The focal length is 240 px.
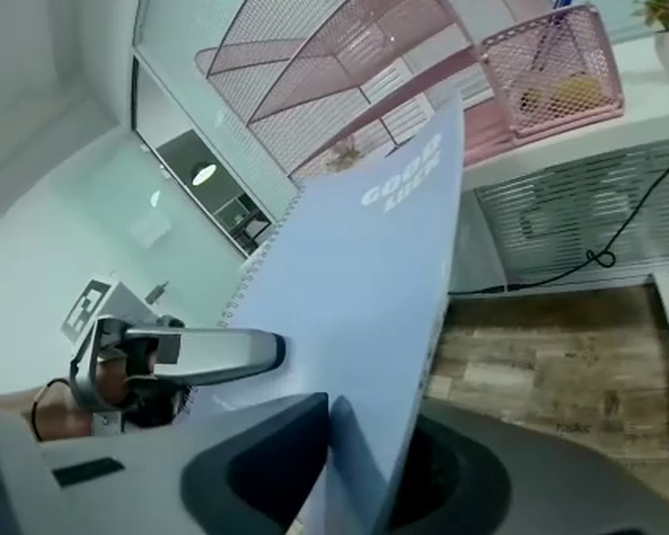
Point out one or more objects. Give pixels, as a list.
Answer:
- pink mesh pen cup [553, 55]

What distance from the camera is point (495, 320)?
0.838 m

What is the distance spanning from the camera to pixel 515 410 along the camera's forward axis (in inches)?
21.71

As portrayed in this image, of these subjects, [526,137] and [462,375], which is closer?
[526,137]

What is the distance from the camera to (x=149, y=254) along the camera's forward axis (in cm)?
166.1

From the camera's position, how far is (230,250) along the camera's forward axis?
82.90 inches

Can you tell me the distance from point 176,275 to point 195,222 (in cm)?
51.3

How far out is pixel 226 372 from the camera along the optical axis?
0.404 feet

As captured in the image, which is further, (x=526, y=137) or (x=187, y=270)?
(x=187, y=270)

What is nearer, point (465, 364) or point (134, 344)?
point (134, 344)

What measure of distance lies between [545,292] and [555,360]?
30.7 cm

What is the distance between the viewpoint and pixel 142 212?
1673mm

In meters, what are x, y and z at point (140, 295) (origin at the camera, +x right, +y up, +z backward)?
(-1.520, -0.202, -1.568)

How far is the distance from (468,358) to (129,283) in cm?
226.2

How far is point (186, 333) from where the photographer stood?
0.127 m

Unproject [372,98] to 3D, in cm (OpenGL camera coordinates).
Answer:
(12.1, 56.4, -69.1)

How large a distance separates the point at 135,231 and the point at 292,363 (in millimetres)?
2214

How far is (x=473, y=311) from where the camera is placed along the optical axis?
0.946 meters
